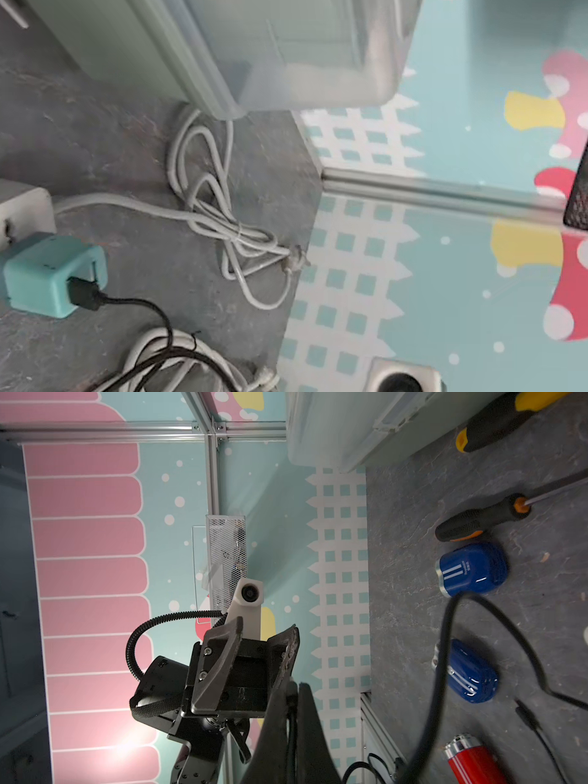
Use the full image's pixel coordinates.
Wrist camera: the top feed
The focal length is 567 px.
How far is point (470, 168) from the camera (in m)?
0.835
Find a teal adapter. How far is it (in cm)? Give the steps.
Location: (42, 277)
Edge pixels: (39, 316), (55, 234)
Span in pixels = sqrt((55 - 39)**2 + (316 - 234)**2) = 84 px
Actual span ~ 4.3 cm
Distance from the camera = focal length * actual span / span in pixels = 567 * 4.3 / 84 = 29.0 cm
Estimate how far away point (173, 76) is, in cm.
32.2
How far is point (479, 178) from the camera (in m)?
0.854
